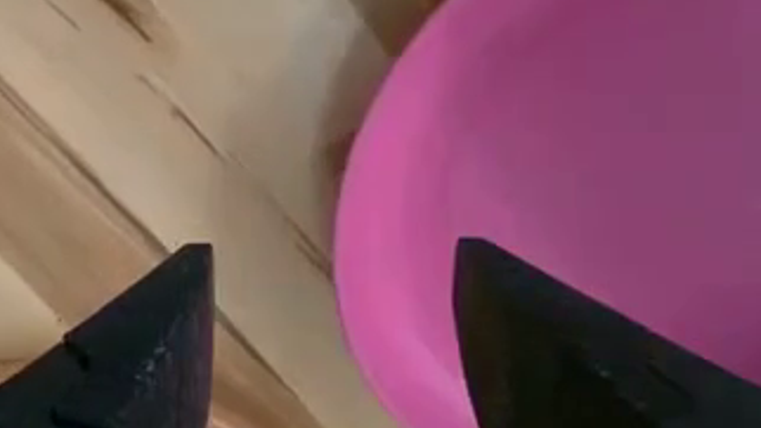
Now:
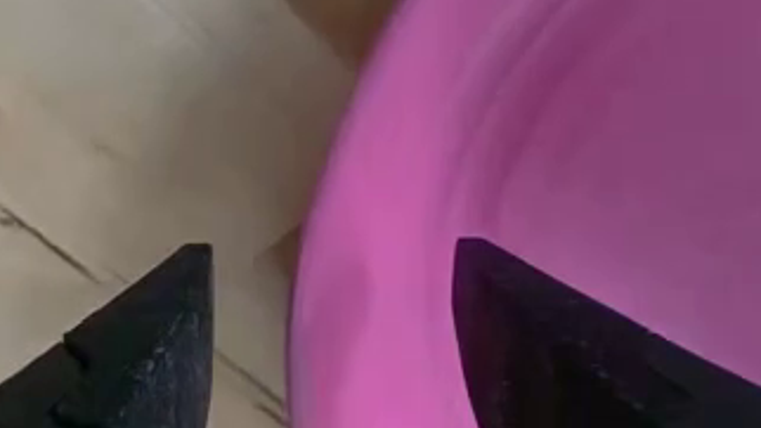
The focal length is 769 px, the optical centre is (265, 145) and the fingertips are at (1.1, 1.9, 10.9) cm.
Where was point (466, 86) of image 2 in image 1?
[450, 69]
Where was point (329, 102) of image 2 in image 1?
[371, 70]
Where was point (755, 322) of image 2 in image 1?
[603, 234]
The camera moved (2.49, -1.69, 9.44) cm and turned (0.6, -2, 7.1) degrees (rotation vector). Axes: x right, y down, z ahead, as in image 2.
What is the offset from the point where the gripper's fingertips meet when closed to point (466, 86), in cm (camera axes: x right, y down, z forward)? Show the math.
Match in image 1: (450, 69)
Lens distortion: small
With the camera's turn undone = (450, 69) rotated by (-0.6, 2, -7.1) degrees = (468, 52)
Disparity in y = 52 - 86 = -34 px
Pixels from centre = 52 - 145 = -93 px
Depth = (focal length · move down - pixels from centre · move ahead) / disparity = (769 · (-1.69) - (-93) · 9.44) / (-34) = (-1299.61 - (-877.92)) / (-34) = -421.69 / (-34) = 12.4 cm
Right of the camera = (x - centre x) · depth / focal length = (466 - 265) · 12.4 / 769 = 3.2 cm
Down from the camera = (y - centre y) · depth / focal length = (86 - 145) · 12.4 / 769 = -1.0 cm
Offset = (right, down, depth) - fingertips = (3.2, -1.0, 12.4) - (1.1, 1.9, 10.9) = (2.1, -2.9, 1.5) cm
Between the fingers? no
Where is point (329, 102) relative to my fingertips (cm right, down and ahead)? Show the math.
Match in image 1: (371, 70)
Lens distortion: small
With the camera's turn undone = (371, 70) rotated by (-0.6, 2, -7.1) degrees = (389, 63)
Disparity in x = 389 - 329 = 60 px
Pixels from centre = 389 - 265 = 124 px
Depth = (focal length · move right - pixels from centre · move ahead) / disparity = (769 · 2.49 - 124 · 9.44) / 60 = (1914.81 - 1170.56) / 60 = 744.25 / 60 = 12.4 cm
Right of the camera = (x - centre x) · depth / focal length = (329 - 265) · 12.4 / 769 = 1.0 cm
Down from the camera = (y - centre y) · depth / focal length = (102 - 145) · 12.4 / 769 = -0.7 cm
Offset = (right, down, depth) - fingertips = (1.0, -0.7, 12.4) - (1.1, 1.9, 10.9) = (-0.1, -2.6, 1.5) cm
Between the fingers? no
